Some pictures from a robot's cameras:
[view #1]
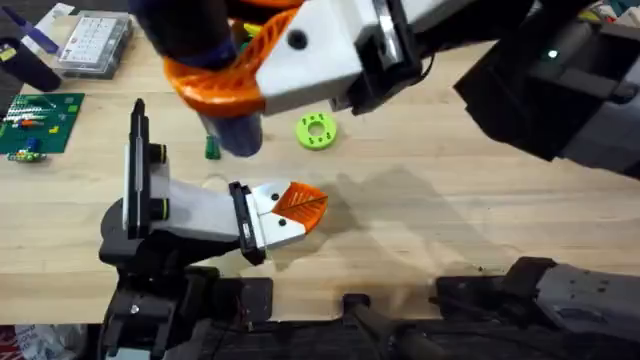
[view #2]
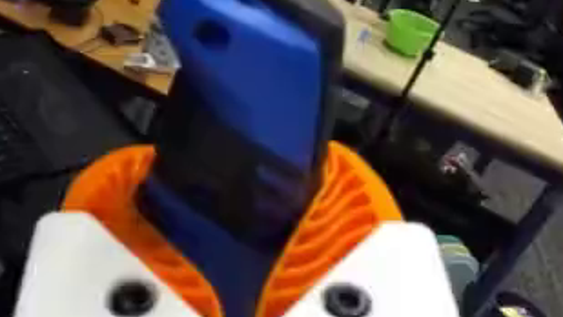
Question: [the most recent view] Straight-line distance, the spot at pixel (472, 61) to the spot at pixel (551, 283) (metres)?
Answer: 1.09 m

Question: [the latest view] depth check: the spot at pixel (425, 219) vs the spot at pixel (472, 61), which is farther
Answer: the spot at pixel (472, 61)

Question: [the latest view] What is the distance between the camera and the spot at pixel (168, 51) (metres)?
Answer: 1.52 m

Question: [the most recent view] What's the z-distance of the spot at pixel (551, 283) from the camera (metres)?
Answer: 3.20 m

